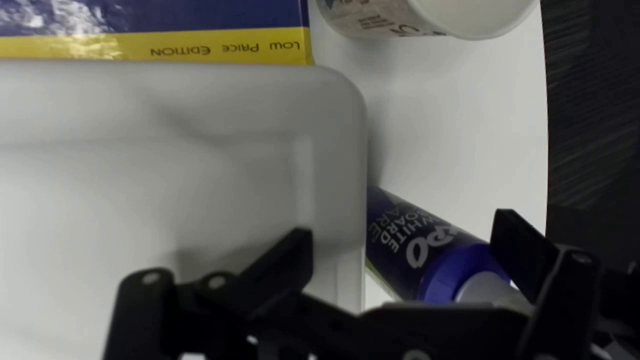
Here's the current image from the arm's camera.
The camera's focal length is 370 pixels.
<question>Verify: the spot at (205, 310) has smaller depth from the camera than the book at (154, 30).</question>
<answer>yes</answer>
